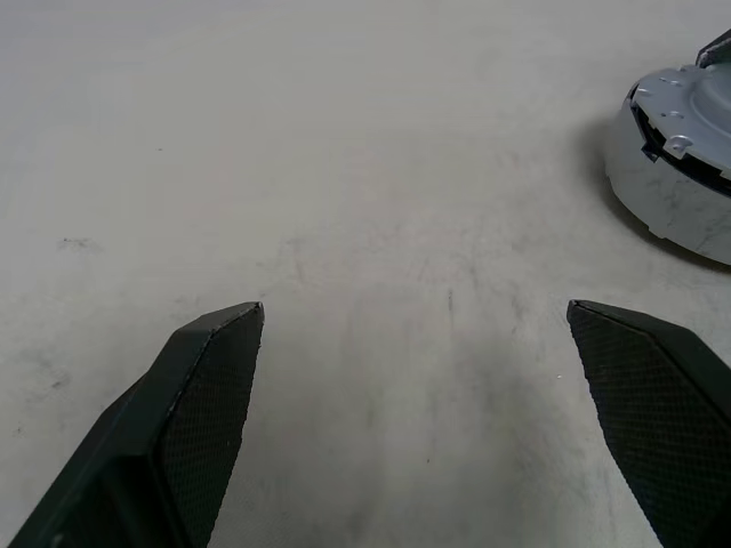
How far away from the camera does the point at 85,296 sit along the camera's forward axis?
4.85 inches

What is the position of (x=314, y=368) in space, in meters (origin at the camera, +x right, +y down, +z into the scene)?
(-0.012, 0.023, 0.111)

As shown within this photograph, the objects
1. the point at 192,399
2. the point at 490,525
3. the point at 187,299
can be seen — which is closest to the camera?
the point at 192,399

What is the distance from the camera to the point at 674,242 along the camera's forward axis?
0.139 m

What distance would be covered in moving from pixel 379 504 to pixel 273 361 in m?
0.040

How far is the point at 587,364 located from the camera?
0.094m

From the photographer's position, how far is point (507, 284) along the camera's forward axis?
0.431 ft

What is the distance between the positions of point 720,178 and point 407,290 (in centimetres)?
8.8

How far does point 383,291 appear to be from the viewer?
0.425 ft

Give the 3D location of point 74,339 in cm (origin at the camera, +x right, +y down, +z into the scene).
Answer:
(-7.5, 1.6, 11.5)

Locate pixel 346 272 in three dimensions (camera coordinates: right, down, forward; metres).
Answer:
(-0.006, -0.001, 0.133)

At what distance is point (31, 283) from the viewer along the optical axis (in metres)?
0.125

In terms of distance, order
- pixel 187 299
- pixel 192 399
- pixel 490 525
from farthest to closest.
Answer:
1. pixel 187 299
2. pixel 490 525
3. pixel 192 399

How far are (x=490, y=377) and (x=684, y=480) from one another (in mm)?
51

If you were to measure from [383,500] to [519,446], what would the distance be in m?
0.032

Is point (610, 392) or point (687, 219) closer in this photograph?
point (610, 392)

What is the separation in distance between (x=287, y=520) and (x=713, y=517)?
0.224 feet

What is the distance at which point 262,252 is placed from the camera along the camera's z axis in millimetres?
135

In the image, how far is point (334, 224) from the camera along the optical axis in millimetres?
144

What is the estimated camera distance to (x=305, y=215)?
0.146 meters

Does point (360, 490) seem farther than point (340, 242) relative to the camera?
No

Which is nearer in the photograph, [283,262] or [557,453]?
[557,453]

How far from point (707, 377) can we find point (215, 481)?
7.6 centimetres
